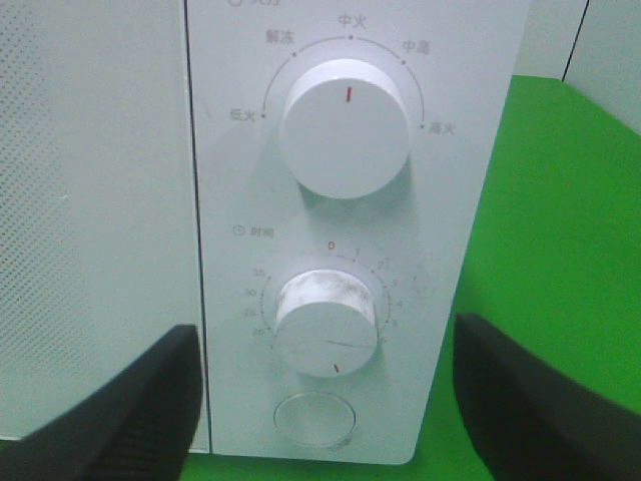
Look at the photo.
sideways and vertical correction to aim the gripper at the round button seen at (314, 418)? 2mm to the left and 84mm down
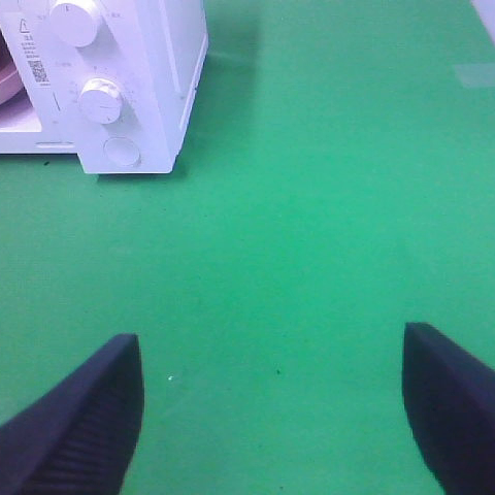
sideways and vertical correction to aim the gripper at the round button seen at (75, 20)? 139mm to the left and 79mm up
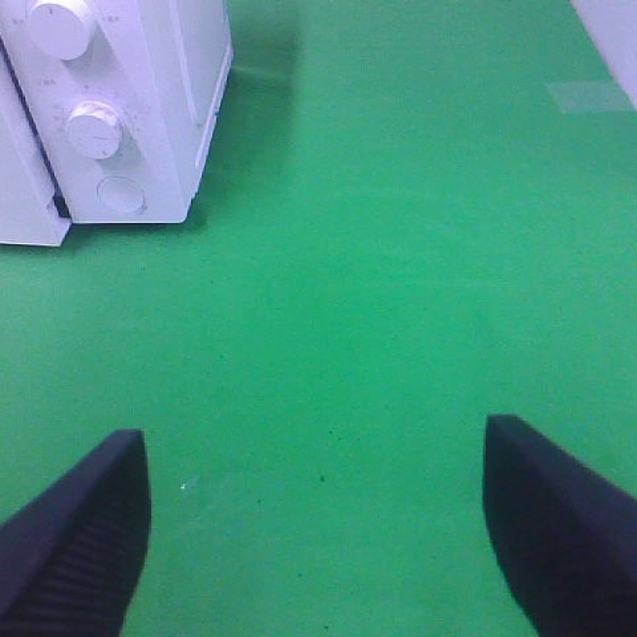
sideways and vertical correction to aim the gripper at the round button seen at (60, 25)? 140mm to the left and 79mm up
